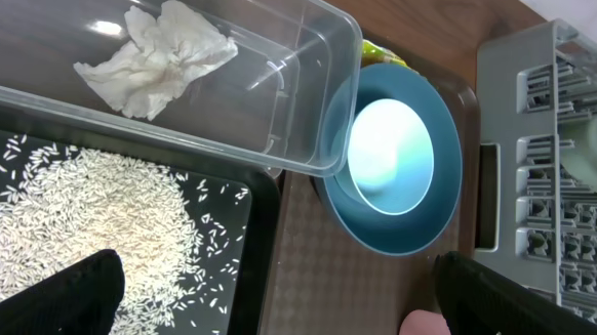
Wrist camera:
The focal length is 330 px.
### After exchanging the two side halves of this picture, would the right half contain the tissue?
yes

### If the gripper is at the image centre, which way, right or left, must it move in the image to reach the tissue?
left

### Which of the rice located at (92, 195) or the tissue survives longer if the picture is cropped downward from its top?
the rice

### If this image were a map with north pointing up, which of the tissue or the rice would lie further north?
the tissue

